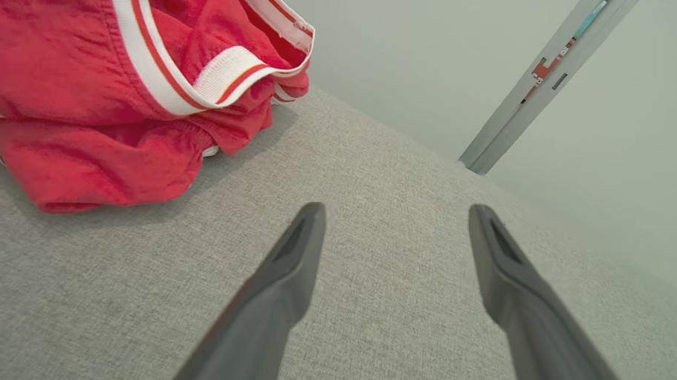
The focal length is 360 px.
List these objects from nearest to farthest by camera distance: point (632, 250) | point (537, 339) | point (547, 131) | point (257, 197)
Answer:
1. point (537, 339)
2. point (257, 197)
3. point (547, 131)
4. point (632, 250)

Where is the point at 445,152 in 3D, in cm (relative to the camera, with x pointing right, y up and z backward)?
(22.9, 8.0, -75.8)

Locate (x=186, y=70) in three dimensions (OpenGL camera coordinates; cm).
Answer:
(-8.4, 6.6, -21.2)

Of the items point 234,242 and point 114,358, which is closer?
point 114,358

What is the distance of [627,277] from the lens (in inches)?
16.55

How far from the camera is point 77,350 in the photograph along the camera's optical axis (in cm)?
16.7

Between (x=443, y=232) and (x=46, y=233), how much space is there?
27.2 cm

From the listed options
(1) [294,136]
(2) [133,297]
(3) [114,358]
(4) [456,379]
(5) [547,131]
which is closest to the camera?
(3) [114,358]

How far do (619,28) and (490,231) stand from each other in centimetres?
71.1

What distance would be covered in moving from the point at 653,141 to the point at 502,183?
30.5 centimetres

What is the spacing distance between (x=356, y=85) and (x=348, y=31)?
10.1cm

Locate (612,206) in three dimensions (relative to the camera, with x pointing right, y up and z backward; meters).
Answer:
(0.614, -0.037, -0.734)

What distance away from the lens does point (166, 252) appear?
0.693 ft

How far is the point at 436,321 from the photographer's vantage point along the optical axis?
9.56 inches

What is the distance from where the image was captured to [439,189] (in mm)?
373

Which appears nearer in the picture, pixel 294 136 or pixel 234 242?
pixel 234 242

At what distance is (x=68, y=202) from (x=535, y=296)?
0.209m

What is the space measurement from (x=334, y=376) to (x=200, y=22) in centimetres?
20.9

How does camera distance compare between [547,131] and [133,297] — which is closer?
[133,297]

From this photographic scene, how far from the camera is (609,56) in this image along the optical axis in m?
0.587

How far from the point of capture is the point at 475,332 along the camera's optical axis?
24.8 cm

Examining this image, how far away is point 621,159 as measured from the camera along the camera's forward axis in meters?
0.675

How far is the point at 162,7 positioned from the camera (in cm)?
21.2
